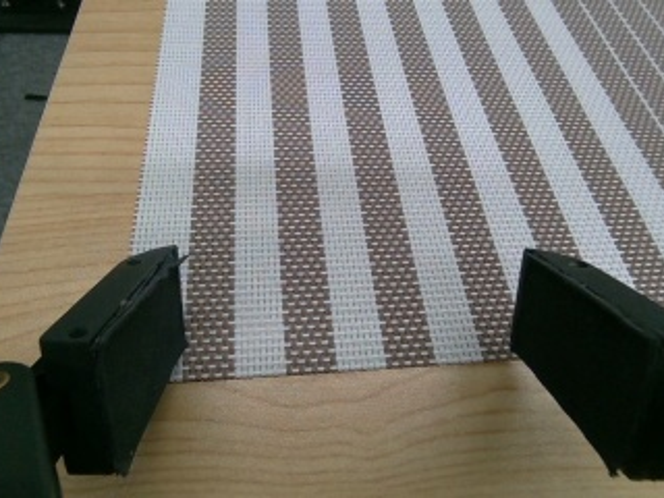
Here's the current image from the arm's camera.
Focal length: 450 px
[request] Depth reading at pixel (113, 287)?
1) 73mm 2) 48mm
[reply] 1) 73mm
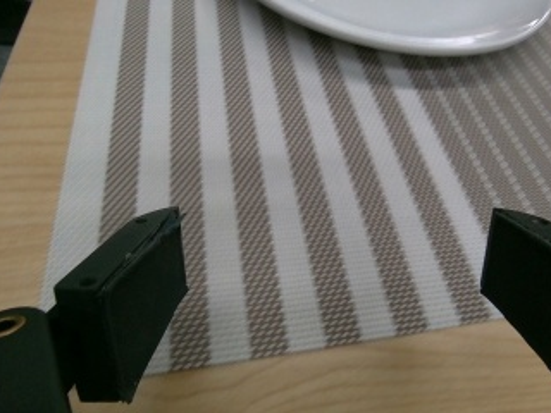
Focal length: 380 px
[request] Depth reading at pixel (76, 193)?
1) 136mm 2) 37mm 3) 20mm 4) 71mm
[reply] 1) 136mm
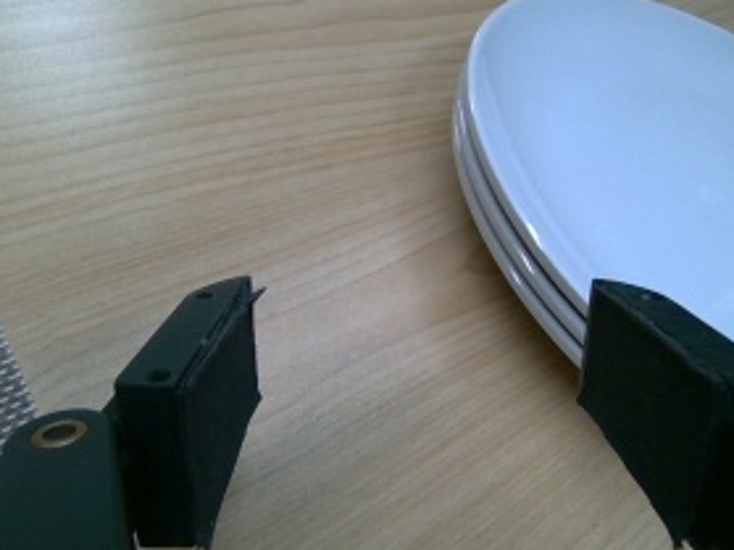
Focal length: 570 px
[request] Depth reading at pixel (659, 80)?
1) 232mm 2) 413mm
[reply] 1) 232mm
